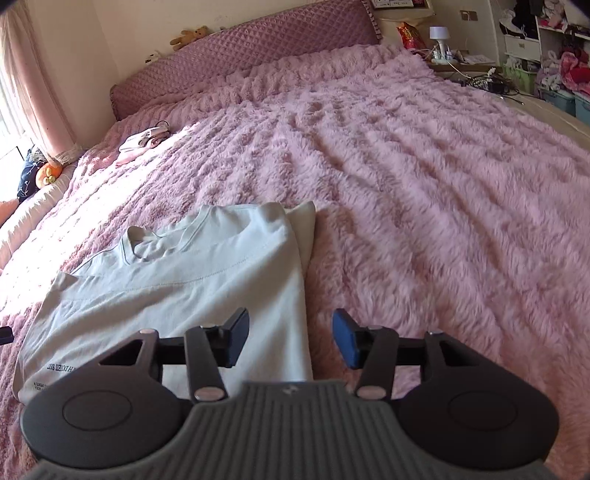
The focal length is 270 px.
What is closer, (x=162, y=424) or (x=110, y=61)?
(x=162, y=424)

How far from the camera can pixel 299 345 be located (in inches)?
7.83

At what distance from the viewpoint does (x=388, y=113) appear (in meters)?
0.560

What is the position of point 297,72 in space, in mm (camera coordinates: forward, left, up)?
(1268, -27, 938)

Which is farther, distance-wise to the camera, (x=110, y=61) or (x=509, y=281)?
(x=110, y=61)

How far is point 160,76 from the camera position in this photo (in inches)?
62.76

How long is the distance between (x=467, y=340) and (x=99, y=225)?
0.746 m

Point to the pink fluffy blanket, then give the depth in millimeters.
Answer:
[442,185], 291 millimeters

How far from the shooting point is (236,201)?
1.341ft

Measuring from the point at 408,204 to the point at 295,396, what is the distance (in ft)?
0.926

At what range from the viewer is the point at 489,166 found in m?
0.292

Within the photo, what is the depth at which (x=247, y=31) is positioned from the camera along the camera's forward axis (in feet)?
4.628

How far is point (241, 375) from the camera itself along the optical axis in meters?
0.190

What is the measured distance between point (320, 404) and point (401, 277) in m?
0.191

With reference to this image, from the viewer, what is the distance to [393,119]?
513 millimetres

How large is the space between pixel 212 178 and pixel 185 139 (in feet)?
2.020

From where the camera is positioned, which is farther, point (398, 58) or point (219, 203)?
point (398, 58)

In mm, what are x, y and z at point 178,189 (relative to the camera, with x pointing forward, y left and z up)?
(557, 246, 127)
